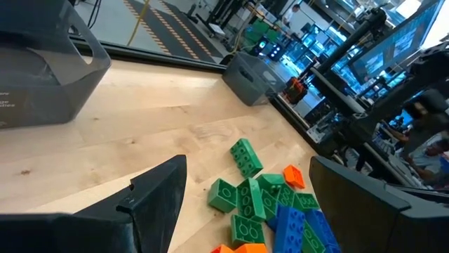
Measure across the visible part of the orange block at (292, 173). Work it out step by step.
True size: about 4.4 cm
Edges: (290, 165), (296, 186)
Size in the image = sqrt((296 - 290)^2 + (186 - 165)^2) = 22 px
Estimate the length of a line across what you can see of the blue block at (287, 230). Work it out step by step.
True size: about 3.7 cm
Edges: (276, 229), (302, 232)
Size in the image = sqrt((302 - 276)^2 + (232 - 229)^2) = 26 px
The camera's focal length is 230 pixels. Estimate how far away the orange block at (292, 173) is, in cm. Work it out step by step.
Depth = focal length * true size / size in the image = 230 * 4.4 / 22 = 46.0 cm
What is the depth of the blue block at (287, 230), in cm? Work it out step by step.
Depth = focal length * true size / size in the image = 230 * 3.7 / 26 = 32.7 cm
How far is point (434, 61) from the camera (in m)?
0.566
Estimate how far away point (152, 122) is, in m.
0.339
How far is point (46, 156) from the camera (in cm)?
21.2
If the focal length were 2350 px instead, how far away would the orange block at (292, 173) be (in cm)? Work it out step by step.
Depth = focal length * true size / size in the image = 2350 * 4.4 / 22 = 470.0 cm
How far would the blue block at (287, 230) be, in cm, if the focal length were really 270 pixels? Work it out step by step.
Depth = focal length * true size / size in the image = 270 * 3.7 / 26 = 38.4 cm
